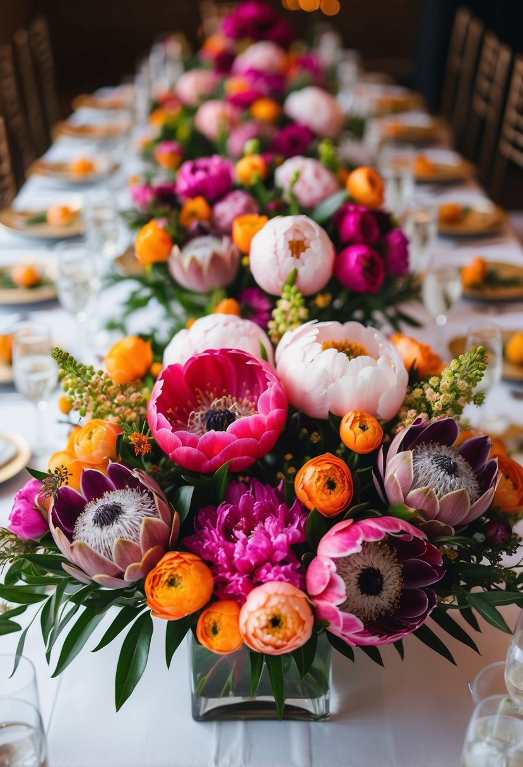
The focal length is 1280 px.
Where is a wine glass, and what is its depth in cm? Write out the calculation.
Position in the image: (35, 371)
Opposite edges: (30, 322), (42, 453)
Apparent span = sqrt((42 - 30)^2 + (453 - 322)^2) = 132 px
Real span ≈ 17.2 cm
Depth = focal length * real span / apparent span = 1280 * 17.2 / 132 = 166.8 cm
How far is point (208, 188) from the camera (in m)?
1.877
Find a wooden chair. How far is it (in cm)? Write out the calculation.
Position in the image: (487, 105)
Opposite edges: (480, 180), (497, 38)
Apparent span = sqrt((497 - 480)^2 + (180 - 38)^2) = 143 px
Real span ≈ 47.0 cm
Depth = focal length * real span / apparent span = 1280 * 47.0 / 143 = 420.7 cm
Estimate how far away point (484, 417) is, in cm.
179.1
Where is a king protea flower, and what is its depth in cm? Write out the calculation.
Position in the image: (112, 526)
Opposite edges: (55, 542), (175, 512)
Apparent span = sqrt((175 - 55)^2 + (542 - 512)^2) = 124 px
Real span ≈ 11.4 cm
Depth = focal length * real span / apparent span = 1280 * 11.4 / 124 = 117.7 cm
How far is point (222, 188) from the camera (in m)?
1.890
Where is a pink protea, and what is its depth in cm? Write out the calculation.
Position in the image: (217, 410)
Opposite edges: (149, 424), (285, 398)
Apparent span = sqrt((285 - 149)^2 + (424 - 398)^2) = 138 px
Real span ≈ 13.9 cm
Depth = focal length * real span / apparent span = 1280 * 13.9 / 138 = 128.9 cm
